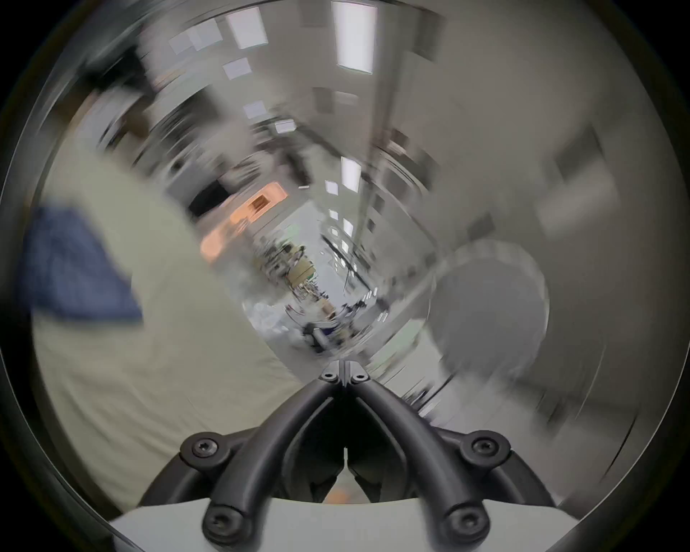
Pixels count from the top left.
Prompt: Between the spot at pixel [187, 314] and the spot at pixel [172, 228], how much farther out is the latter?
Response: ~6.9 inches.

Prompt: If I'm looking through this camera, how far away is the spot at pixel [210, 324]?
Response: ~29.4 inches.

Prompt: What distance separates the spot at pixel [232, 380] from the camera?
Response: ~25.9 inches.

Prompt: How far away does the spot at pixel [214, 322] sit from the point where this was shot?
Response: ~31.1 inches.

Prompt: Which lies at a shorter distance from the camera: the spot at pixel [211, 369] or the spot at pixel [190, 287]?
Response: The spot at pixel [211, 369].

